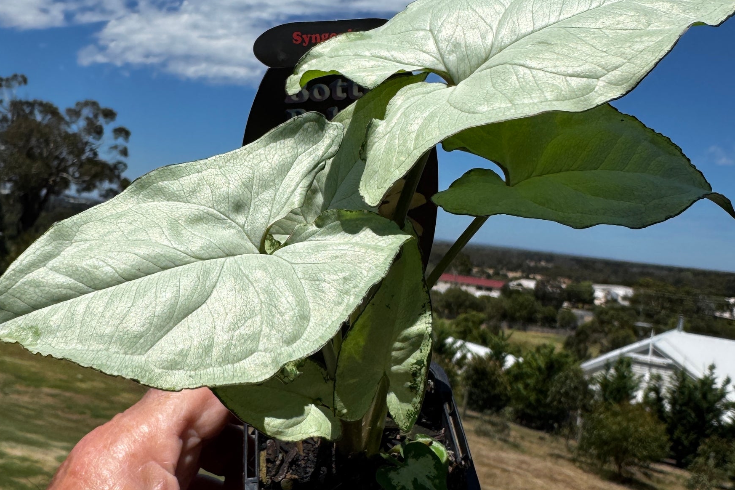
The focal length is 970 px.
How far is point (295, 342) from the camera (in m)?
0.242
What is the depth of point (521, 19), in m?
0.275
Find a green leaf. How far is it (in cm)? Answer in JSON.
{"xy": [195, 272], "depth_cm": 25.3}
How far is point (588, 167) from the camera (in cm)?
29.3
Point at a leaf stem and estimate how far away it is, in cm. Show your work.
Pixel: (366, 425)
Edges: (350, 455), (386, 377)
Span in the image = √((386 - 350)² + (455 - 377)²) = 86 px
Physical span ≈ 2.9 cm
Distance = focal length × physical span / span in the image = 970 × 2.9 / 86 = 32.7 cm
